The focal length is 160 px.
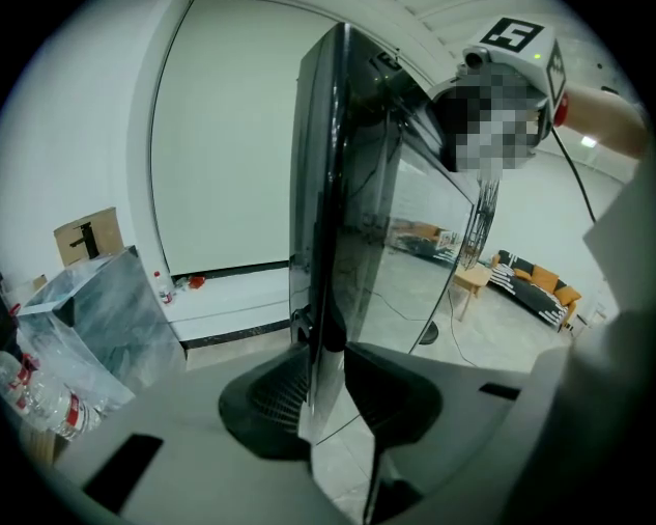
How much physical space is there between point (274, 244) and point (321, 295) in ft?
3.493

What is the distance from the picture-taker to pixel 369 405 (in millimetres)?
69

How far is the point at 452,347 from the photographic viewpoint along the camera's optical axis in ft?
3.671

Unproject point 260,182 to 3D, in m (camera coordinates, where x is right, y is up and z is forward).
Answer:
(-0.412, 0.495, 0.860)

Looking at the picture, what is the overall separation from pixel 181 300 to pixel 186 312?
0.092 m

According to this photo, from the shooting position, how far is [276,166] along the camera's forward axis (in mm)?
860

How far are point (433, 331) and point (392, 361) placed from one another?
1670 millimetres

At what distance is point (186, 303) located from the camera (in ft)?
2.572

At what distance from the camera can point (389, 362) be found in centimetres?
6.6

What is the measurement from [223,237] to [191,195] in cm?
32.1

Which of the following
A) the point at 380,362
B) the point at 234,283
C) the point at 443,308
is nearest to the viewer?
the point at 380,362

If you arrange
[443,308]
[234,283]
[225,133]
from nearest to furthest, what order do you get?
[225,133], [234,283], [443,308]

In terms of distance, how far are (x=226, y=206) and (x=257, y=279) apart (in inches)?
22.32

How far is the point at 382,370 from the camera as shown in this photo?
6.3 centimetres

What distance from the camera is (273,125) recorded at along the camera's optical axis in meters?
0.735

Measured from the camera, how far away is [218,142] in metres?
0.648

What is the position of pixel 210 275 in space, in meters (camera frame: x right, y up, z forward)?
(-0.900, -0.098, 1.040)

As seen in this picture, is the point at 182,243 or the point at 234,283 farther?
the point at 234,283

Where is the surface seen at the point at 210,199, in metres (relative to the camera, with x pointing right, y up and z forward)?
(-0.689, 0.373, 0.763)

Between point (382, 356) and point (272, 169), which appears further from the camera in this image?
point (272, 169)

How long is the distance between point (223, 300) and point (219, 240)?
0.393m

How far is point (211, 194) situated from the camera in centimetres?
75.5
